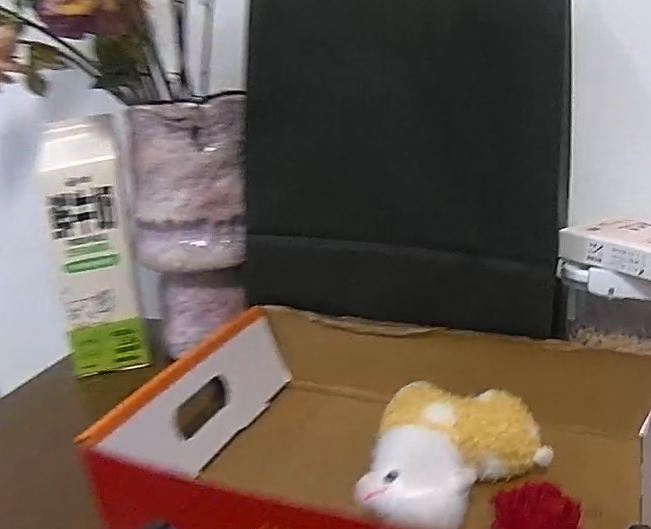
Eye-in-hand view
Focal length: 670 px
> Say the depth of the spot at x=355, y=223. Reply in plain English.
The distance between the lens and the spot at x=355, y=223 is 50.8 cm.
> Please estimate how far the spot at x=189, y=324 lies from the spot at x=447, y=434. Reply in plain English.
Straight-line distance, the spot at x=189, y=324 to the spot at x=447, y=434: 29.7 cm.
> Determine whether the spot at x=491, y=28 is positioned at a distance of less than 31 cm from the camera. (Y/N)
N
